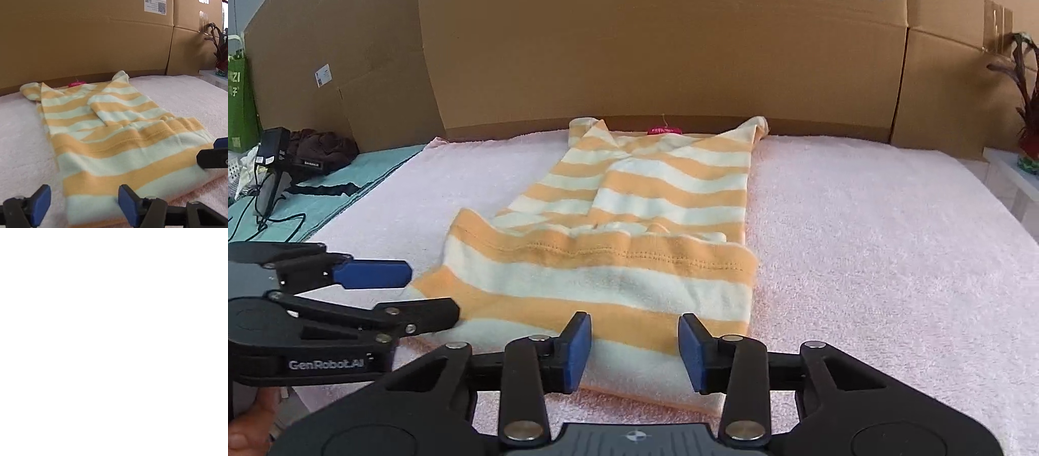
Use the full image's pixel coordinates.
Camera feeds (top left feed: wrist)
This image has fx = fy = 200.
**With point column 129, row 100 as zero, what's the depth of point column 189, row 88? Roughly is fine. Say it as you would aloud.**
One hundred forty-one millimetres

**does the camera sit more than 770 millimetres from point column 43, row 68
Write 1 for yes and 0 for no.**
0

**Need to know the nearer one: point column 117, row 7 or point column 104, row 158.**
Point column 104, row 158

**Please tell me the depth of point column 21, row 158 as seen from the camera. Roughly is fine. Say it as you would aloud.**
Two hundred nineteen millimetres

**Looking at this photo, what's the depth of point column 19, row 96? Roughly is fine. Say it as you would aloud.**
Three hundred ninety-three millimetres

